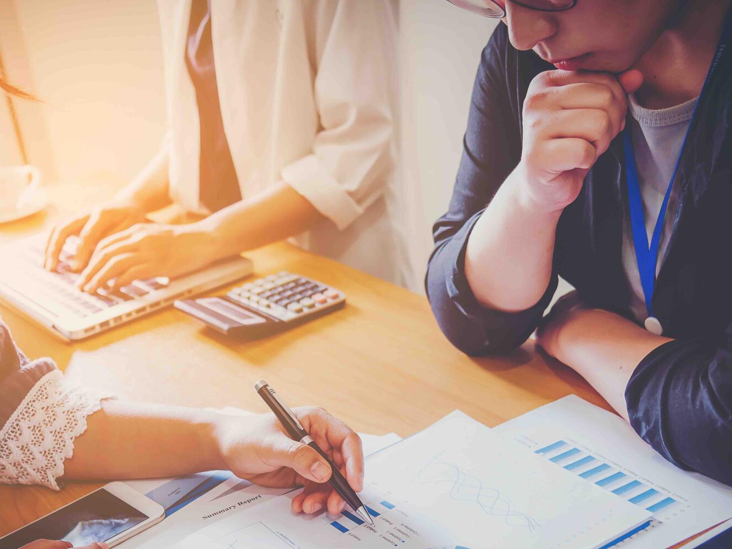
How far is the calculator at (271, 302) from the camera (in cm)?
109.5
